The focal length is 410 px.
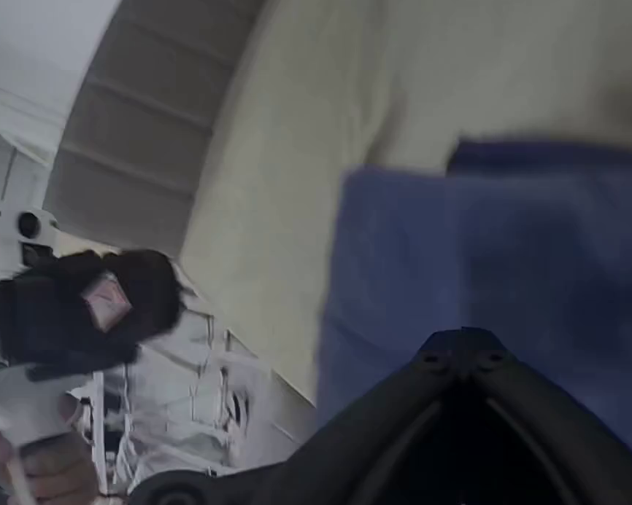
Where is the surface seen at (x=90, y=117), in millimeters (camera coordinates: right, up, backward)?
(-533, 264, -853)

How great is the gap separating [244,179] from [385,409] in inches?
21.60

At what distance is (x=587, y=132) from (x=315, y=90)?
0.333m

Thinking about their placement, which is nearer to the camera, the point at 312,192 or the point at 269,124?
the point at 312,192

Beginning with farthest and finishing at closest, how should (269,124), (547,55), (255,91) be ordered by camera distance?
(255,91)
(269,124)
(547,55)

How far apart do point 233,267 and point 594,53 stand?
49.4 cm

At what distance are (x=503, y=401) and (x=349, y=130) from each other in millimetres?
285

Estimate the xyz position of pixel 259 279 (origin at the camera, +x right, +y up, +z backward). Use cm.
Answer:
(-6.3, -3.0, -46.3)

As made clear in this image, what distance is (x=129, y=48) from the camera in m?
0.856

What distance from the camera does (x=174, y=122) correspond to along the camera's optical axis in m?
0.932

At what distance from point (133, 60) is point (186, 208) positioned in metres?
0.363

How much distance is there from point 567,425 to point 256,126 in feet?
1.990

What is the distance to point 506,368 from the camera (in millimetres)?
82

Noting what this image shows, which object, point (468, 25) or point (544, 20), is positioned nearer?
point (544, 20)

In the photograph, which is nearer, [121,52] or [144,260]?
[144,260]

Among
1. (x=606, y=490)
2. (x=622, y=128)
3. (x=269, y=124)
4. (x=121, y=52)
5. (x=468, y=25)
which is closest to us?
(x=606, y=490)

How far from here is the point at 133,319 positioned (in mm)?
185

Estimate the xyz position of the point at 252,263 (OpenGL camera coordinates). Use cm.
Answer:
(-7.5, -1.4, -49.4)

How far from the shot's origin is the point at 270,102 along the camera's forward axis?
1.893ft

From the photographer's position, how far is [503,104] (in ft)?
0.601

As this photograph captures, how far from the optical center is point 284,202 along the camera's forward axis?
438mm

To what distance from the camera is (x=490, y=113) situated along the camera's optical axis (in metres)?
0.191

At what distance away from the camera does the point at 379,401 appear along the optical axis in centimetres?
8.3
